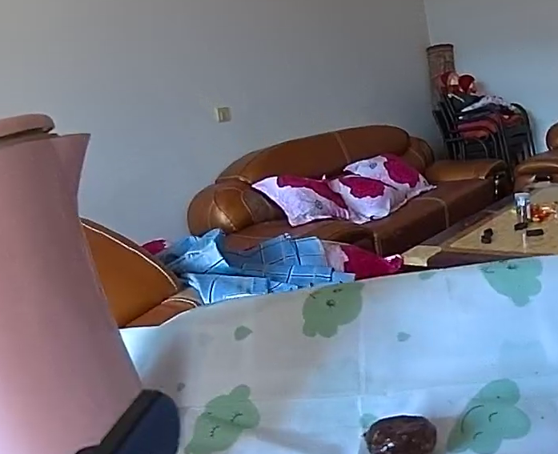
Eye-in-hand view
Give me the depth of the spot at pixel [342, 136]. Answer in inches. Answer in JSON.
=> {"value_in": 130.0}
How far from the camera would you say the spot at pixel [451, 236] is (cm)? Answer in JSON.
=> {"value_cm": 178.1}
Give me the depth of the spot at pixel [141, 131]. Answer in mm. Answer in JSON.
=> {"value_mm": 2598}
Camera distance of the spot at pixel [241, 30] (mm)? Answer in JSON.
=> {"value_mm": 3023}
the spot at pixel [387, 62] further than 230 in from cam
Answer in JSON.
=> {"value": false}
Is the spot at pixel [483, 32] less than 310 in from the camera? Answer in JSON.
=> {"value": true}
